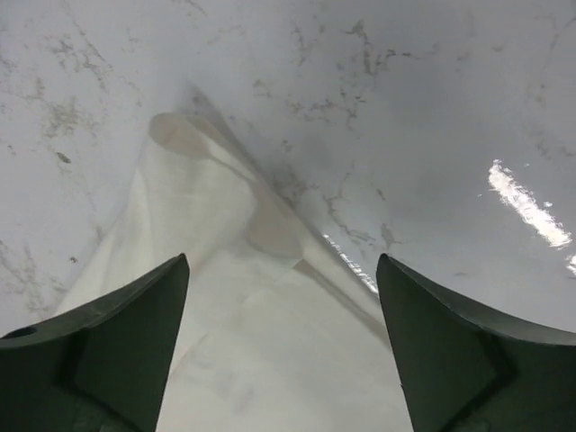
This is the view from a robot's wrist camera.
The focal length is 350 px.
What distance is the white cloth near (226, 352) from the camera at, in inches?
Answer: 9.5 inches.
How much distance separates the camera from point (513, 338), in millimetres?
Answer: 64 millimetres.
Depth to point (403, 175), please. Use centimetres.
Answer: 16.7 centimetres.
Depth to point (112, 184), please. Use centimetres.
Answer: 23.8 centimetres.
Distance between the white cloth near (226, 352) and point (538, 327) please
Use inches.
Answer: 7.9 inches.
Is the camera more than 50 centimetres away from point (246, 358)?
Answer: No.
